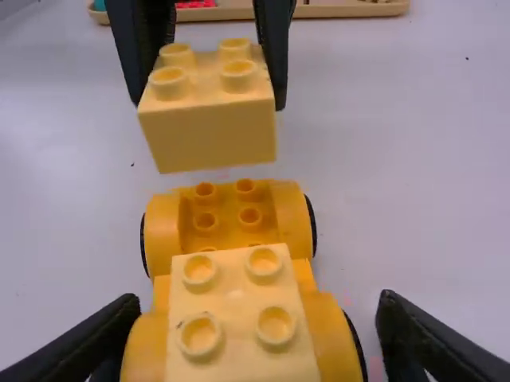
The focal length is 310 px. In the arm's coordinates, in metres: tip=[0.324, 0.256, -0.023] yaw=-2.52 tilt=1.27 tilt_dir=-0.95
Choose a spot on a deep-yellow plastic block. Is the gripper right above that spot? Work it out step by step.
Deep-yellow plastic block: pixel (205, 107)
Where the gripper would land: (258, 309)
Error right in the image ≈ -0.012 m
Error up in the image ≈ 0.018 m
Image right, in the arm's axes = (cos(yaw), sin(yaw)) = (cos(-2.52), sin(-2.52)) = (-0.813, -0.582)
Image up, in the arm's axes = (-sin(yaw), cos(yaw)) = (0.582, -0.813)
Move = error right * image right + error up * image up = -0.012 * (-0.813, -0.582) + 0.018 * (0.582, -0.813) = (0.020, -0.008) m
Target = tip + move = (0.324, 0.256) + (0.020, -0.008) = (0.344, 0.248) m
Distance to move = sqrt(0.020^2 + (-0.008)^2) = 0.022 m
Lined up (within 0.02 m)? 0.022 >= 0.02, so no
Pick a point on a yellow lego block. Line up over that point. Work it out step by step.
Yellow lego block: pixel (247, 212)
Where the gripper would land: (258, 309)
Error right in the image ≈ -0.004 m
Error up in the image ≈ 0.030 m
Image right, in the arm's axes = (cos(yaw), sin(yaw)) = (cos(-2.52), sin(-2.52)) = (-0.813, -0.582)
Image up, in the arm's axes = (-sin(yaw), cos(yaw)) = (0.582, -0.813)
Move = error right * image right + error up * image up = -0.004 * (-0.813, -0.582) + 0.030 * (0.582, -0.813) = (0.021, -0.022) m
Target = tip + move = (0.324, 0.256) + (0.021, -0.022) = (0.345, 0.234) m
Distance to move = sqrt(0.021^2 + (-0.022)^2) = 0.030 m
Lined up before the move (within 0.02 m)? 0.030 >= 0.02, so no
